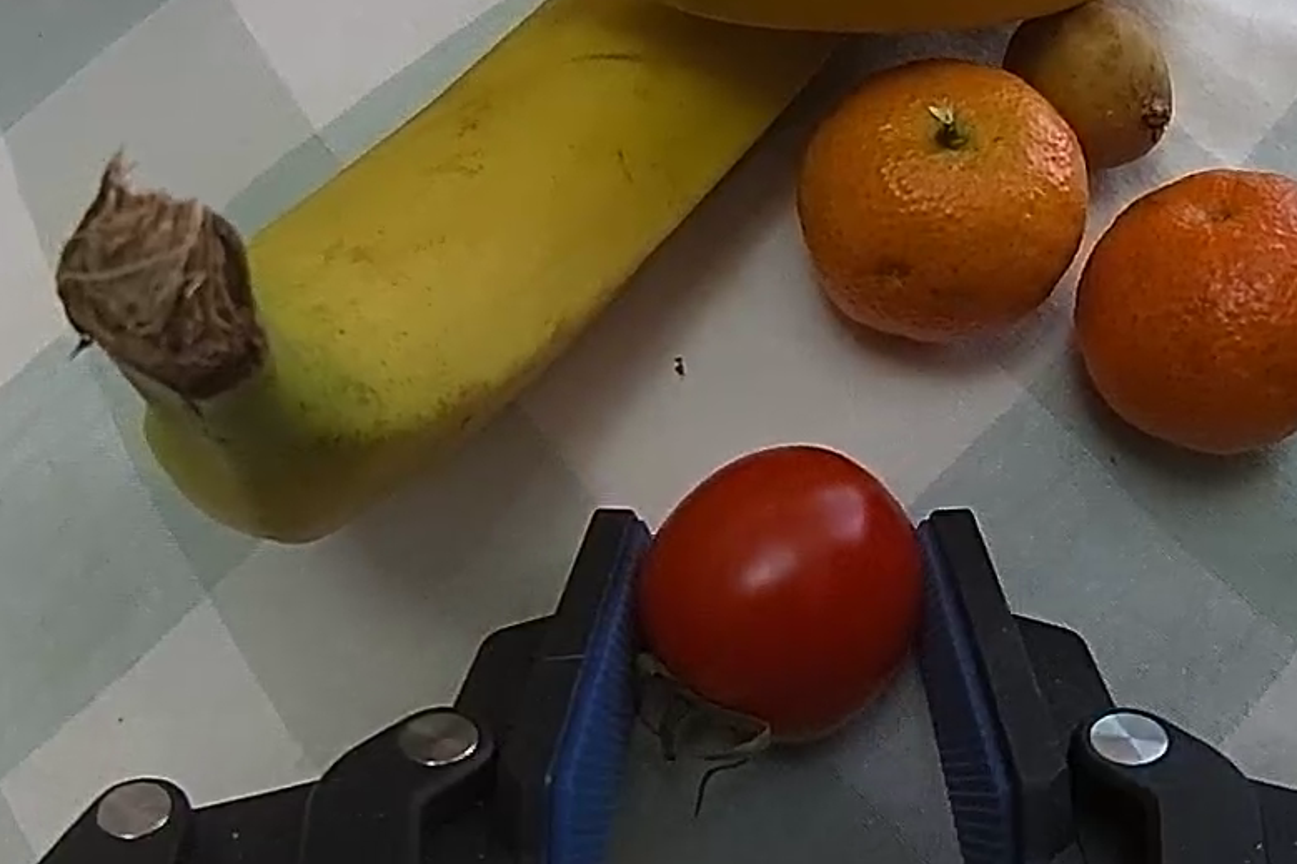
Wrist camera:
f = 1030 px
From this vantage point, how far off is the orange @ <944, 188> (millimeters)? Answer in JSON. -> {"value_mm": 120}
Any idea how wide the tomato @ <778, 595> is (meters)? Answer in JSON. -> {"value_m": 0.030}
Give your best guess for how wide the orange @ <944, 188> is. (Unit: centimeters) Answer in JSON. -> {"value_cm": 3.6}
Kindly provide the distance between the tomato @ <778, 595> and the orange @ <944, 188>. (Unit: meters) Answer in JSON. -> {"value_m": 0.051}
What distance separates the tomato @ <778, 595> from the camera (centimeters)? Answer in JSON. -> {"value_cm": 10.0}
